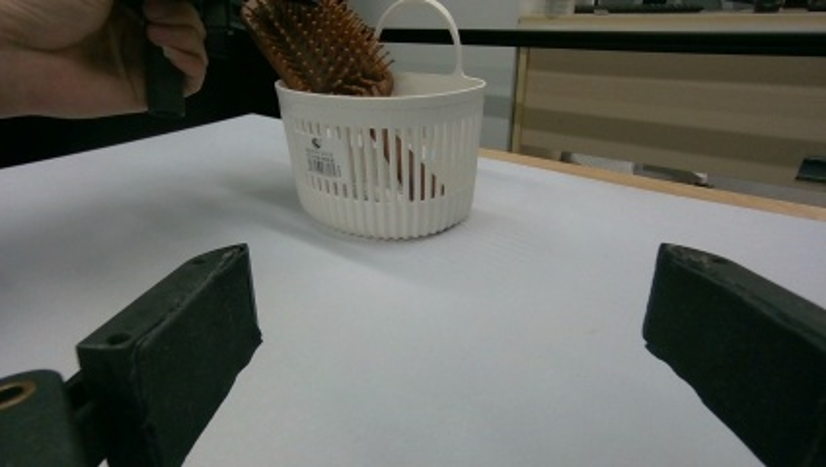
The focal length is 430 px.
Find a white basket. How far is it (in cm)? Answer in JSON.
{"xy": [382, 150], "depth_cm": 27.2}
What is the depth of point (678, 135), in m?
1.238
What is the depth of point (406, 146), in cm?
27.2
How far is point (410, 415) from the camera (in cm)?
17.4
